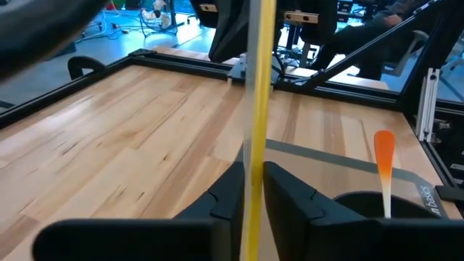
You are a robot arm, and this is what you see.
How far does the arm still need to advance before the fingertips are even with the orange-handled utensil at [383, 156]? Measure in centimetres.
~12.8 centimetres.
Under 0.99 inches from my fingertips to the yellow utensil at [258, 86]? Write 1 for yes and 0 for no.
0
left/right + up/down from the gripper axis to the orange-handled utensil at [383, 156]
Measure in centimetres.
Right: 14.9 centimetres and down: 5.3 centimetres.
